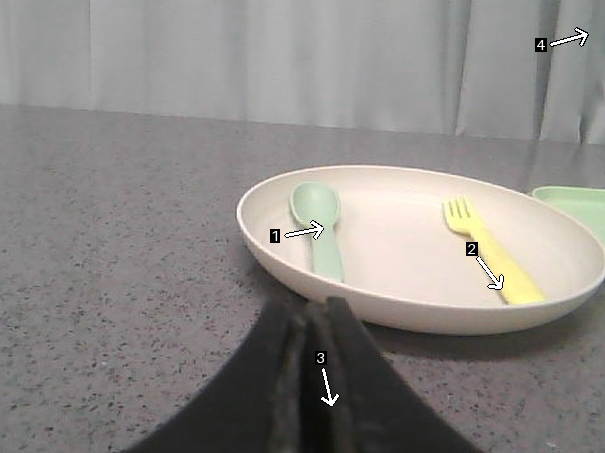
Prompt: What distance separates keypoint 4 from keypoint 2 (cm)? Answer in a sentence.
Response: They're about 51.3 centimeters apart.

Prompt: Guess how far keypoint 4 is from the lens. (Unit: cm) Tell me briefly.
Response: 74.1 centimeters.

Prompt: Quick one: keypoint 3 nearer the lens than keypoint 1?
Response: Yes

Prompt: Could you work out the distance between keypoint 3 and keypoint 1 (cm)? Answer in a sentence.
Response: I'd say 33.0 centimeters.

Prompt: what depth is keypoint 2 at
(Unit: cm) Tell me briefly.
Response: Depth: 36.3 centimeters.

